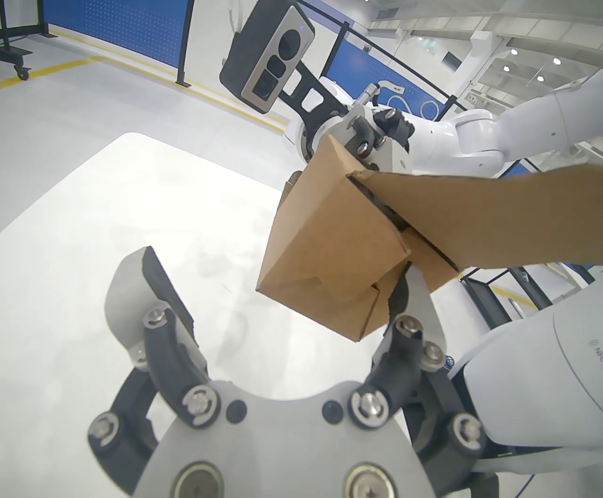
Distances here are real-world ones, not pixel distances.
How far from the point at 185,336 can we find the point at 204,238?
337 mm

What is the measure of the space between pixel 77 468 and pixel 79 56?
3399 mm

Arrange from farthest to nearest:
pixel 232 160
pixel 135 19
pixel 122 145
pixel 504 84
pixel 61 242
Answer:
pixel 504 84, pixel 135 19, pixel 232 160, pixel 122 145, pixel 61 242

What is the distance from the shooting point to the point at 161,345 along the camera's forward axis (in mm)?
65

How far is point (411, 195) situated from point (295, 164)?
238.6cm

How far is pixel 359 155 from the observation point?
14.6 cm

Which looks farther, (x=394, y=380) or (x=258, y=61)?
(x=258, y=61)

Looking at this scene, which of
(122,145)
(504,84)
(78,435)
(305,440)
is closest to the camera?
(305,440)

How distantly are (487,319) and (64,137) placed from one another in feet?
10.929

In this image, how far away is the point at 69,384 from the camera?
0.196 meters

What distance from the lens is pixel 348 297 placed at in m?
0.121

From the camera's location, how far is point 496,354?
0.376m

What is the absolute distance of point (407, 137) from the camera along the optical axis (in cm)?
15.2

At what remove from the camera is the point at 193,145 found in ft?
5.737

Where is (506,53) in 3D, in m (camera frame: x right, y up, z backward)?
(4.012, 3.674, -3.606)

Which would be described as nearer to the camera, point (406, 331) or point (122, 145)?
point (406, 331)

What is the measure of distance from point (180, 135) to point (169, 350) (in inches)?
83.81

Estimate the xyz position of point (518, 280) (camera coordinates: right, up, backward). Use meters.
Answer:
(1.839, -0.217, -1.690)

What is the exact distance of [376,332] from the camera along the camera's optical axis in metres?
0.433

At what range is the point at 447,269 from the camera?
0.104m

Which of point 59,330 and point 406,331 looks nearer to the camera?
point 406,331

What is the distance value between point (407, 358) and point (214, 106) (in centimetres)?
302.3

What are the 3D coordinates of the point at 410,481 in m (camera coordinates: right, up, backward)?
(0.026, -0.048, -0.043)
